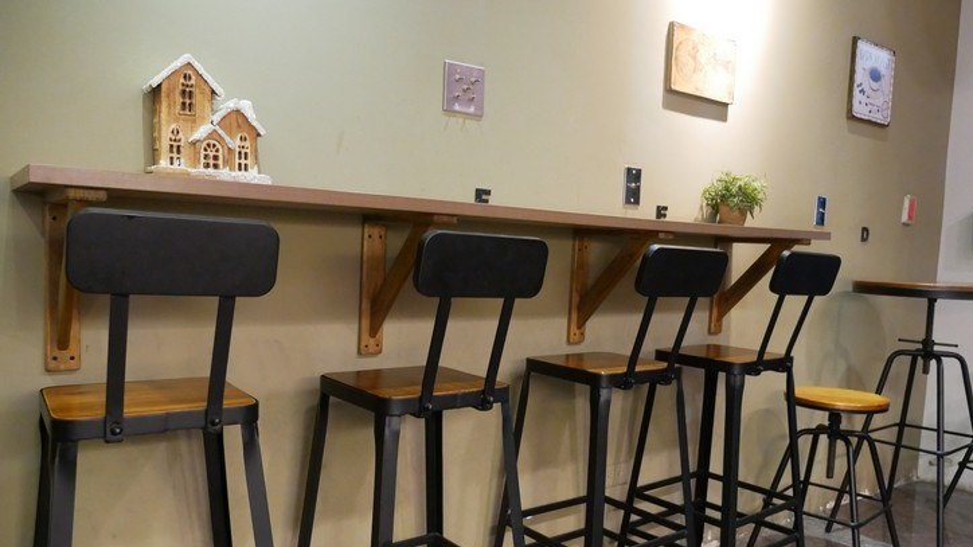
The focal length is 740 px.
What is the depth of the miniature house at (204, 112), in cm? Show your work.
Edge pixels: (189, 54), (190, 173)
Actual span ~ 22.7 cm
Span in pixels = sqrt((190 - 189)**2 + (173 - 54)**2) = 119 px
Distance from the camera = focal length * actual span / span in pixels = 740 * 22.7 / 119 = 141.2 cm
